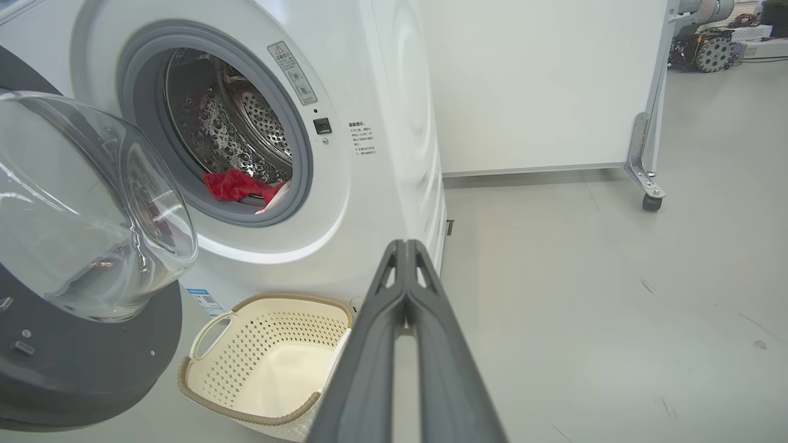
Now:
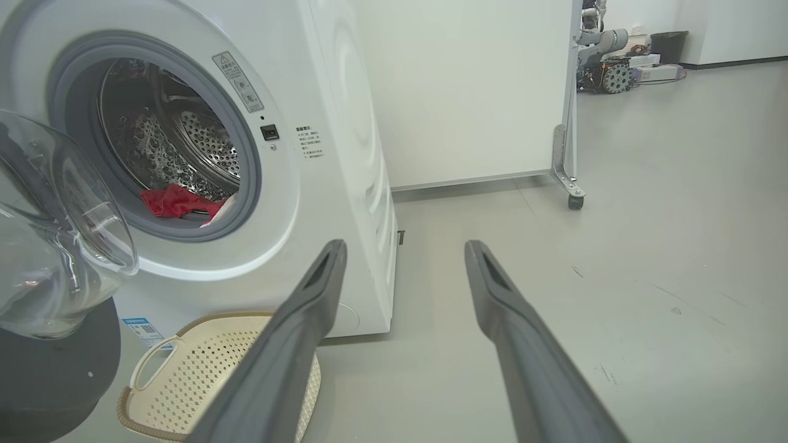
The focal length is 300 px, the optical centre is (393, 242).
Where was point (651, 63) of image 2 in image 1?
[760, 37]
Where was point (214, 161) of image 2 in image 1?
[272, 142]
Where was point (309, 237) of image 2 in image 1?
[356, 231]
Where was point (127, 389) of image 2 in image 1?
[187, 358]
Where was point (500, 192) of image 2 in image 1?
[563, 184]
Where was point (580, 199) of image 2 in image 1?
[657, 200]
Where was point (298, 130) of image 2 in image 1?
[350, 126]
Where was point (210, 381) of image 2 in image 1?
[260, 354]
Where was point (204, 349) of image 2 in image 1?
[256, 325]
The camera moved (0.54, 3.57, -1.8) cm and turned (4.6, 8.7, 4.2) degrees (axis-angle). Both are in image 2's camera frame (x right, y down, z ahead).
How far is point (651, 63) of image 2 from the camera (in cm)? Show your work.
Match in image 1: (760, 37)
Lens distortion: too large to triangulate
Estimated depth ≈ 199.4 cm
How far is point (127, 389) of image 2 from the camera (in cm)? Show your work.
Match in image 1: (187, 358)
Lens distortion: too large to triangulate
Estimated depth ≈ 44.4 cm
